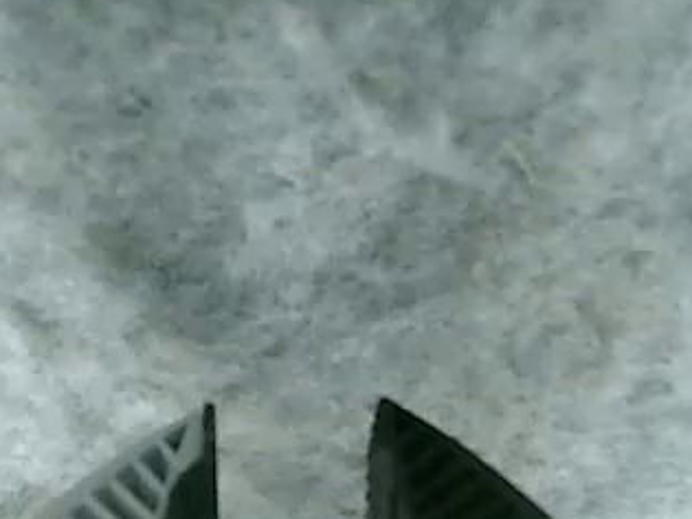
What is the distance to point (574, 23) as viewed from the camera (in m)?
0.098

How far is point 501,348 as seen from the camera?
0.424 ft

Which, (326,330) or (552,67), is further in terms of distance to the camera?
(326,330)

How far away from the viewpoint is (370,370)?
131 millimetres

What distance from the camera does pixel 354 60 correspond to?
0.099 meters

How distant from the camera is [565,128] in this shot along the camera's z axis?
10.6 cm

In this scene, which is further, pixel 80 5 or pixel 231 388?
pixel 231 388

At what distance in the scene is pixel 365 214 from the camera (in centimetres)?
11.2

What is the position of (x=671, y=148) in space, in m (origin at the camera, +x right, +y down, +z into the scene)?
(0.035, -0.012, 0.109)

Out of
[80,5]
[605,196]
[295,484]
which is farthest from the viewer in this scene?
[295,484]

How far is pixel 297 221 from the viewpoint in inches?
4.42

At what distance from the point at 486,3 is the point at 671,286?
0.047 m

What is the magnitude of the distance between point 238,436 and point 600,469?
5.5 cm

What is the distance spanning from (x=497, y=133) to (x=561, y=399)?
0.047 metres

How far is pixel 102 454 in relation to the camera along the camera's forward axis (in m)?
0.139

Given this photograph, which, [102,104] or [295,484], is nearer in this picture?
[102,104]

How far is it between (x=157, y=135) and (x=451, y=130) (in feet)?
0.102

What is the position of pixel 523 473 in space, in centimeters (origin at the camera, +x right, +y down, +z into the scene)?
(2.7, 3.2, 14.9)

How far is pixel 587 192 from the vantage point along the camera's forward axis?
0.369 feet

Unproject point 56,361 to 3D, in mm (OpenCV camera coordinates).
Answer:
(-37, 13, 125)

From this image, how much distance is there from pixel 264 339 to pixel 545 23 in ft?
0.172

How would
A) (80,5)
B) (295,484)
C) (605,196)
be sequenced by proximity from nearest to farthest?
(80,5)
(605,196)
(295,484)
